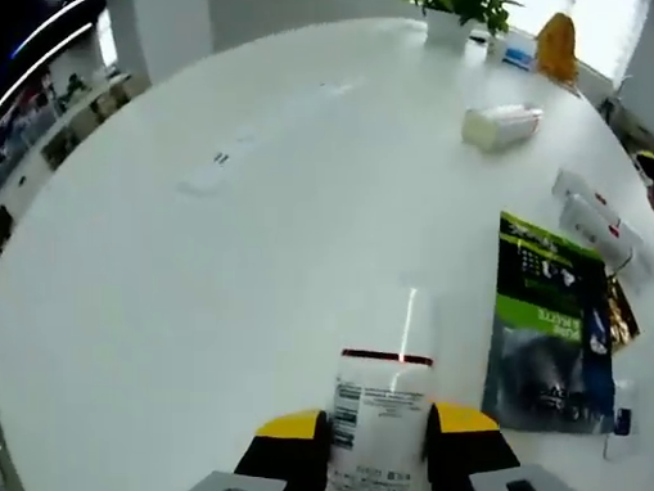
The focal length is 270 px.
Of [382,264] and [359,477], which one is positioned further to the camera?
[382,264]

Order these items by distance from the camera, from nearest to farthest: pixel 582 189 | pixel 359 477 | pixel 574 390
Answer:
pixel 359 477
pixel 574 390
pixel 582 189

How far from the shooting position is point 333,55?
1.567ft

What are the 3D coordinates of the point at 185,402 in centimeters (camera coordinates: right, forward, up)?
(-8.6, 12.3, -8.5)

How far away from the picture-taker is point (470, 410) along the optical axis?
79 millimetres

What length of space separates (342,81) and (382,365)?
1.318ft

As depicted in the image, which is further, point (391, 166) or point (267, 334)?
point (391, 166)

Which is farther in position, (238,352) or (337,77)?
(337,77)

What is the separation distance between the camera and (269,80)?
0.392 metres

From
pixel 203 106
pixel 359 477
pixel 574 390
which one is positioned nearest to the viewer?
pixel 359 477

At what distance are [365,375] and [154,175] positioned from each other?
0.294m

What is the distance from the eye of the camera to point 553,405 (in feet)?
0.326

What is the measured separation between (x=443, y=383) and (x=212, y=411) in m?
0.129

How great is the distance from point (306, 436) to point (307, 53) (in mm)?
658

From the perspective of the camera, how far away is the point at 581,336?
0.120 metres

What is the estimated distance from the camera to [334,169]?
227mm

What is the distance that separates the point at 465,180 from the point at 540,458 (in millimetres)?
225

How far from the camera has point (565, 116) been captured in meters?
0.385

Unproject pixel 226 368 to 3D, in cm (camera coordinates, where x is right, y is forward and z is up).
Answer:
(-5.9, 13.5, -6.6)

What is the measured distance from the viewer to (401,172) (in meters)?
0.221

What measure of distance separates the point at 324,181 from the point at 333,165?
2.4cm

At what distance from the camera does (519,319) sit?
0.445 ft

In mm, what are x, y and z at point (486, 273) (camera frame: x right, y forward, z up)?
(106, 160, -16)
